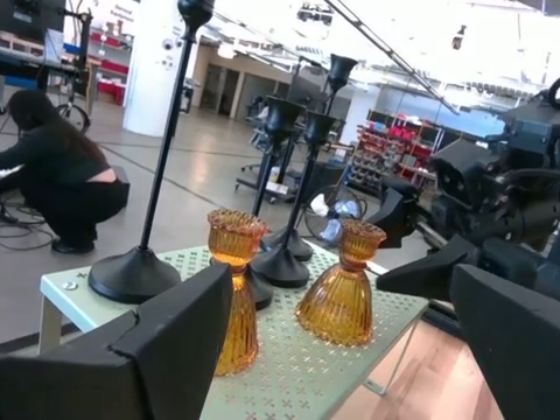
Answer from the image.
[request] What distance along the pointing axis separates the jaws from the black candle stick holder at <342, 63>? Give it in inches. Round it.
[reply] 13
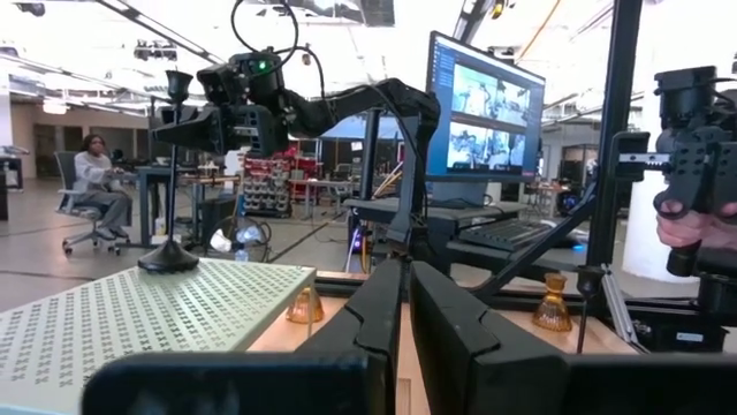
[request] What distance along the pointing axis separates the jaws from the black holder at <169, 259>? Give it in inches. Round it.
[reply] 13
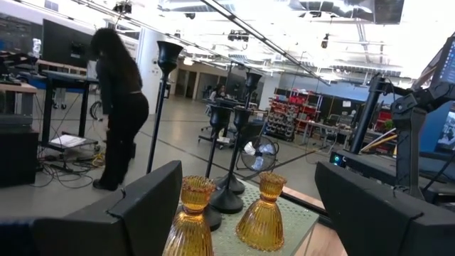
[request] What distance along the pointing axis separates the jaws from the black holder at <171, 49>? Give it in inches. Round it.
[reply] 8
